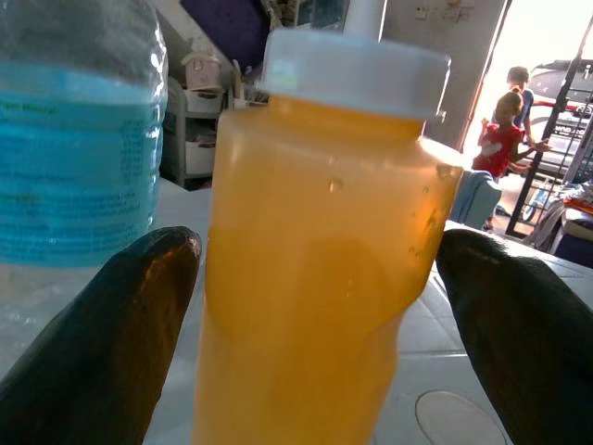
does pixel (52, 263) exceed 7 cm in distance from the camera
Return a boolean.
True
How far off is pixel (498, 383) from whoever took this picture, in centimetres? Number only.
7.2
Which is at less depth: pixel (417, 415) or pixel (315, 158)?
pixel (315, 158)
Find the distance between pixel (54, 133) and the camera. Answer in centimetres. Number only.
10.3
Guess how far pixel (349, 299) is from the lens. Answer in centimetres. Number only.
7.4
what's the real distance pixel (417, 415) to pixel (349, 299)
Answer in centimetres. Number only.
17.1
distance from camera to pixel (272, 198), in centimetres? Number only.
6.8
